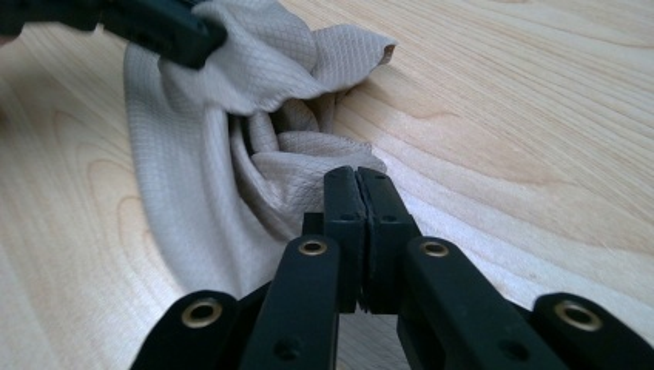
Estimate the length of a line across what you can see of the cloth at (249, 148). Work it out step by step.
True span ≈ 10.2 cm
Endpoints: (133, 148), (370, 148)
Span in the image = 370 − 133 = 237 px
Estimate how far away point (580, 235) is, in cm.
12.0
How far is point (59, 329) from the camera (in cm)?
11.9
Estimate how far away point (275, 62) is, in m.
0.12
